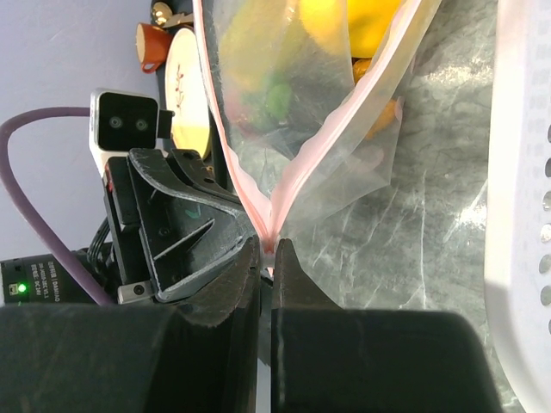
- farther one between point [504, 140] and point [424, 113]: point [424, 113]
- d_depth(point [64, 159], point [494, 228]): 50.9cm
- camera-nearest of point [507, 299] and point [142, 212]: point [507, 299]
- camera-to-point [474, 315] distance: 21.4cm
